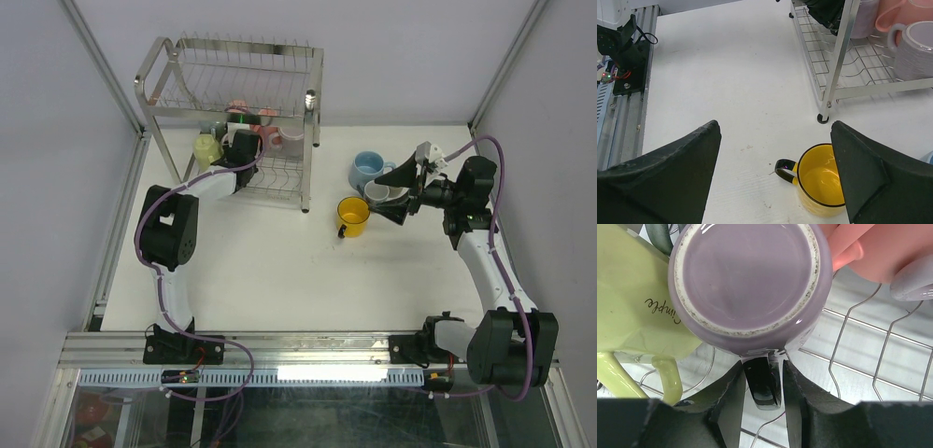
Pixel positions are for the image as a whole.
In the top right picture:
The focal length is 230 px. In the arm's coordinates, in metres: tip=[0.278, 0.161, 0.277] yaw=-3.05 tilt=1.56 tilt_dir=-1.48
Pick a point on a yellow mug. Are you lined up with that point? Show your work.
Yellow mug: pixel (823, 187)
Where the gripper would land if lowered straight down: (784, 215)
Error right in the picture ≈ 0.066 m
Error up in the picture ≈ 0.040 m
Picture right, in the arm's axes = (cos(yaw), sin(yaw)) = (cos(-3.05), sin(-3.05)) = (-0.996, -0.091)
Picture up, in the arm's axes = (-sin(yaw), cos(yaw)) = (0.091, -0.996)
Move = error right × picture right + error up × picture up = 0.066 × (-0.996, -0.091) + 0.040 × (0.091, -0.996) = (-0.062, -0.046) m
Target = tip + move = (0.278, 0.161) + (-0.062, -0.046) = (0.216, 0.115) m
Distance to move = √((-0.062)² + (-0.046)²) = 0.077 m
Lined up (within 0.02 m)? 0.077 ≥ 0.02, so no
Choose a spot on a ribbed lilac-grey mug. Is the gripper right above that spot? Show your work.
Ribbed lilac-grey mug: pixel (928, 47)
Where the gripper would land if lowered straight down: (784, 215)
Error right in the picture ≈ 0.251 m
Error up in the picture ≈ 0.225 m
Picture right, in the arm's axes = (cos(yaw), sin(yaw)) = (cos(-3.05), sin(-3.05)) = (-0.996, -0.091)
Picture up, in the arm's axes = (-sin(yaw), cos(yaw)) = (0.091, -0.996)
Move = error right × picture right + error up × picture up = 0.251 × (-0.996, -0.091) + 0.225 × (0.091, -0.996) = (-0.230, -0.247) m
Target = tip + move = (0.278, 0.161) + (-0.230, -0.247) = (0.048, -0.086) m
Distance to move = √((-0.230)² + (-0.247)²) = 0.338 m
Lined up (within 0.02 m)? 0.338 ≥ 0.02, so no
